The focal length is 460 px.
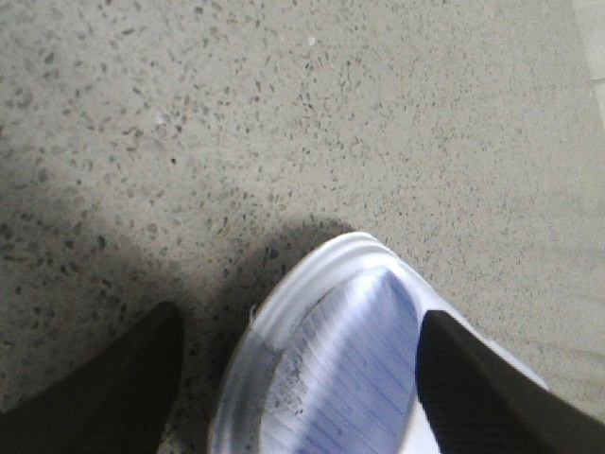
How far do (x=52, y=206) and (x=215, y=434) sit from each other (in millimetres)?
65

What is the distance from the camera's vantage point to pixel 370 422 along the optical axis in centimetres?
14.5

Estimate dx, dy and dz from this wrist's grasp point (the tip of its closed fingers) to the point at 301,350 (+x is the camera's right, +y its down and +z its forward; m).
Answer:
(0.000, 0.009, 0.020)

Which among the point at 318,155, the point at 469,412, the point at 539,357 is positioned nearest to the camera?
the point at 469,412

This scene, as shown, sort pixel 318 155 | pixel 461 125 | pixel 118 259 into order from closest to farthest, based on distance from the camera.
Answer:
pixel 118 259, pixel 318 155, pixel 461 125

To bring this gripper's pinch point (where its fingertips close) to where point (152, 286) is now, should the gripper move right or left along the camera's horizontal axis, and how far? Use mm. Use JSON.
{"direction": "left", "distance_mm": 39}

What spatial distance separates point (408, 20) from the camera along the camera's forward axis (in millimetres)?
208

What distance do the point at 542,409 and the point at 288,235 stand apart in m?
0.096

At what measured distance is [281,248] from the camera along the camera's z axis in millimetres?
156

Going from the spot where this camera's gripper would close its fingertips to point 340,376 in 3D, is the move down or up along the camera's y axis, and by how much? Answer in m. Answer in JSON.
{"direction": "down", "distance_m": 0.020}

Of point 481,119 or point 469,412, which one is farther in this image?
point 481,119

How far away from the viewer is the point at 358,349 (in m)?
0.153

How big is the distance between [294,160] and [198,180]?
0.039 meters

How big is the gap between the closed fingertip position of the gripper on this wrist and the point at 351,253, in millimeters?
36

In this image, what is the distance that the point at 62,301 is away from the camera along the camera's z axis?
108 mm

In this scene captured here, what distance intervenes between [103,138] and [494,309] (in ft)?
0.795

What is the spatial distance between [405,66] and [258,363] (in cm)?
14.8

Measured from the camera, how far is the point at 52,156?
106mm

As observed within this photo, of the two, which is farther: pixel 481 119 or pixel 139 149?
pixel 481 119

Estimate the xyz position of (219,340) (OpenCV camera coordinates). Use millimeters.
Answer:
(-25, 39, 139)

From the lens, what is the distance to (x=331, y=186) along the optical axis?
173mm

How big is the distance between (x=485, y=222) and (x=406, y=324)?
0.439 ft

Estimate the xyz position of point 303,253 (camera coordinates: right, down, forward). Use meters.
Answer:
(0.000, 0.016, 0.163)

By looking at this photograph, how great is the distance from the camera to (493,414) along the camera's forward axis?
0.078 metres

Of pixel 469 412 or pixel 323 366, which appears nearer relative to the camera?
pixel 469 412

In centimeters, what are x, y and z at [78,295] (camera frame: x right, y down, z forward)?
(-5.3, 2.1, 11.1)

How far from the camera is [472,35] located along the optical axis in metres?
0.251
